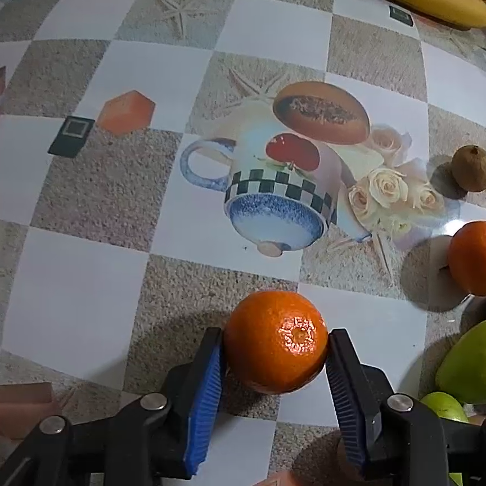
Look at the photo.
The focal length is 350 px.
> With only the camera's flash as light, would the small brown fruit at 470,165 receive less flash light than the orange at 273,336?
yes
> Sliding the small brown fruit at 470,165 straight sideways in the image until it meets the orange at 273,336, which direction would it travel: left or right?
left
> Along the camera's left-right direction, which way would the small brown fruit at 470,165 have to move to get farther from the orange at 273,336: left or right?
right
